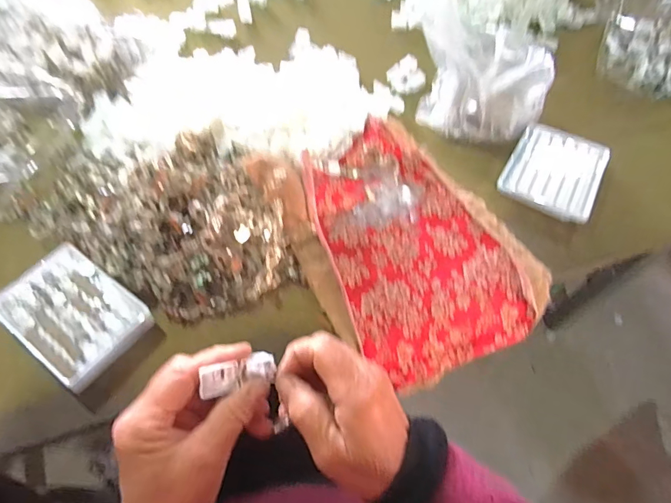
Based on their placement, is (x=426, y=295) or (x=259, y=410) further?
(x=426, y=295)

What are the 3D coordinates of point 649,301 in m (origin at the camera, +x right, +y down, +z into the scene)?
(0.886, 0.142, 1.214)

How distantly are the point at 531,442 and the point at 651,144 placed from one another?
28.73 inches

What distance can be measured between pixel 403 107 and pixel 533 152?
18.8 centimetres

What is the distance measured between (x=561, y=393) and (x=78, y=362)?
1.125 metres

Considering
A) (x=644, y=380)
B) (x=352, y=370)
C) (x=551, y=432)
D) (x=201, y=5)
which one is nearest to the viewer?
(x=352, y=370)

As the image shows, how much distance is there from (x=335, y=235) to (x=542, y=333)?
95.6cm

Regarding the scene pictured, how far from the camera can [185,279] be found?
442 mm

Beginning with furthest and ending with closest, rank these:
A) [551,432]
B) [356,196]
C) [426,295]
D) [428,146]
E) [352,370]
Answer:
[551,432] > [428,146] > [356,196] > [426,295] > [352,370]

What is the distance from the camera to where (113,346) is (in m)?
0.400

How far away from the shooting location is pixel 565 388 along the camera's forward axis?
3.640ft

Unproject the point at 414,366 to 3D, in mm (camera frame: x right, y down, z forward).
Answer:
(83, 123, 452)

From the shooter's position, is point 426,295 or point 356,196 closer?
point 426,295

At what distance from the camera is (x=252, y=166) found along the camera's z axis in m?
0.473

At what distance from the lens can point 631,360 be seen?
1.238 metres

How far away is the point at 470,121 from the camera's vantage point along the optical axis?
574 millimetres

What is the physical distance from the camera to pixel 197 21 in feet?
2.370

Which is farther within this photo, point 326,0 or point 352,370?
point 326,0

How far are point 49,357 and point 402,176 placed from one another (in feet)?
1.396

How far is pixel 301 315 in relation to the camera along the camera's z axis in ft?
1.485

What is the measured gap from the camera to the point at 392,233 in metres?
0.501

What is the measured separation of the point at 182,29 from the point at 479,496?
0.756 metres

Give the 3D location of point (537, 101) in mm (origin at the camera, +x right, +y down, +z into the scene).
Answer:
(263, -195, 561)
